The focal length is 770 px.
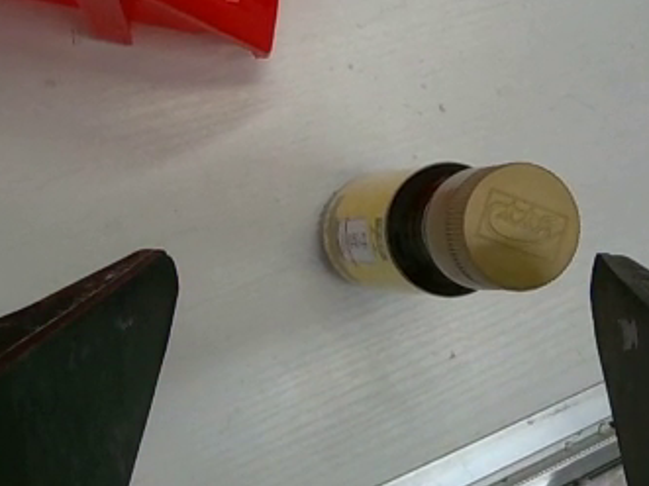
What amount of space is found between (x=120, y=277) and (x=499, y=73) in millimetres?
228

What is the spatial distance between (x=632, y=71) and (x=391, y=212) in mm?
184

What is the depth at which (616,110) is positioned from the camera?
32.8cm

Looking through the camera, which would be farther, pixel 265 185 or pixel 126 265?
pixel 265 185

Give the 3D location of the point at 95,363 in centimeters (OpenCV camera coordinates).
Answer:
(-3.4, 1.8, 12.1)

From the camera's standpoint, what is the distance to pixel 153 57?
29.7 centimetres

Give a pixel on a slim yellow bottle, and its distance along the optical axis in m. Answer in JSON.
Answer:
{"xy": [461, 230], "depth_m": 0.162}

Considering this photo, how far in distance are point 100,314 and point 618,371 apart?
0.280 feet

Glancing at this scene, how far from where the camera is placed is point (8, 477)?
0.323 ft

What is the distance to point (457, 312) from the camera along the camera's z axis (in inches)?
12.47

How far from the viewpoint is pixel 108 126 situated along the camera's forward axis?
0.295 metres

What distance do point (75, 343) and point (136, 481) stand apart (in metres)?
0.200

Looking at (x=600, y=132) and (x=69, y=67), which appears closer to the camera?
(x=69, y=67)

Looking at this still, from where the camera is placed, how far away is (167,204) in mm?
299

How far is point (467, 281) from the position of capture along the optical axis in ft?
0.573

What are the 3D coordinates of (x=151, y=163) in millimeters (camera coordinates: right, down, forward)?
(-65, -30, 298)

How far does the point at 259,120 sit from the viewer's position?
0.304 meters

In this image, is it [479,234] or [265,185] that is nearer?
[479,234]
